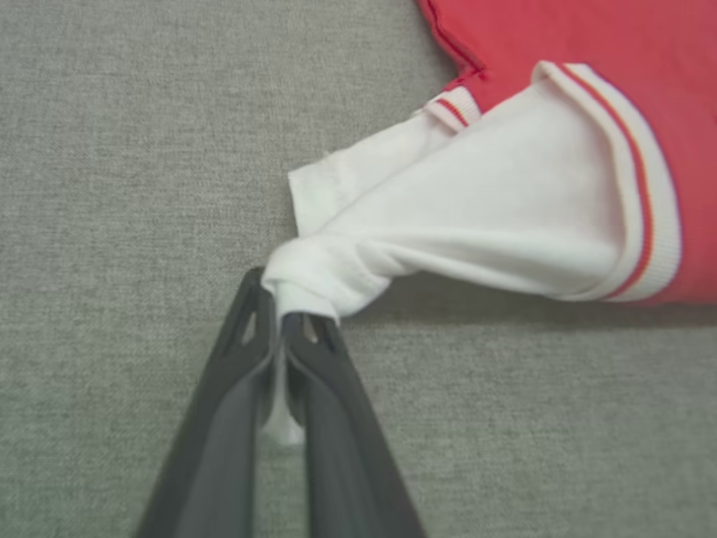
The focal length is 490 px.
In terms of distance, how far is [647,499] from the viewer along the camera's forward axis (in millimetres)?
136

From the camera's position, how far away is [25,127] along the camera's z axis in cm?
12.9

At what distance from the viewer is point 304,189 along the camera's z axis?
13.7 centimetres

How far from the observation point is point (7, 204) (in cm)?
11.7

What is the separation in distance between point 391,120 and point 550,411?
100 mm

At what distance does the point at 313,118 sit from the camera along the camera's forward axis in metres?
0.160

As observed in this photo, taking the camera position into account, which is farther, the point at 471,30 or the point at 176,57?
the point at 471,30

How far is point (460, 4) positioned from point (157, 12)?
123 mm

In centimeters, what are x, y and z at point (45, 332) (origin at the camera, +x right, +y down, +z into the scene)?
(-7.7, 1.6, 10.7)

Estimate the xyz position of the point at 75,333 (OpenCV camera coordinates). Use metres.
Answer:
(-0.070, 0.016, 0.109)

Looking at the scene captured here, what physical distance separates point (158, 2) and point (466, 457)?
0.611 feet

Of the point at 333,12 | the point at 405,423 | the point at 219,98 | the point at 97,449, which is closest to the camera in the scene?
the point at 97,449

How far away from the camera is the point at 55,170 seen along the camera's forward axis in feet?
0.412

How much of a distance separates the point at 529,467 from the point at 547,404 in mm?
17

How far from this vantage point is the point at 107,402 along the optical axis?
0.106 m

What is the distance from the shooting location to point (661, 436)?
0.472 ft

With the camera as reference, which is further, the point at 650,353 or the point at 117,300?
the point at 650,353

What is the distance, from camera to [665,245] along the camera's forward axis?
12.8cm

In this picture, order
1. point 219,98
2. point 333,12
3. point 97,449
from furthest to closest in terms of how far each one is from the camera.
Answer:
point 333,12 → point 219,98 → point 97,449

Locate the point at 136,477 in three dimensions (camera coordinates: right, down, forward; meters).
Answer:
(-0.049, 0.047, 0.102)

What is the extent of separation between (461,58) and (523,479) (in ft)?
0.467

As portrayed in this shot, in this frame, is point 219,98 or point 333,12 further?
point 333,12

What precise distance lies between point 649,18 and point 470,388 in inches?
8.26
